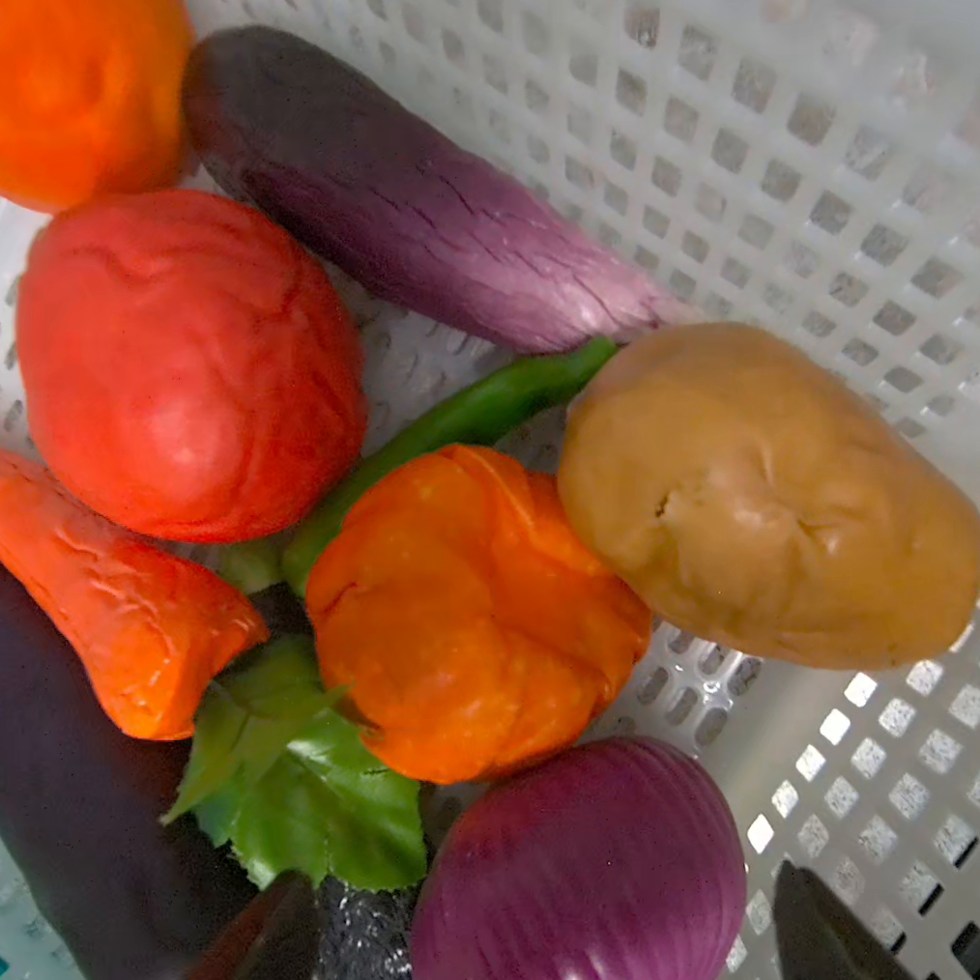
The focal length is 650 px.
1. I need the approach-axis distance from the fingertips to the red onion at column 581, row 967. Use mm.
8
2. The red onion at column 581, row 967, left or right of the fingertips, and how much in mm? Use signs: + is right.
9
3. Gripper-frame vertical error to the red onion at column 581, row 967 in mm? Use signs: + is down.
27
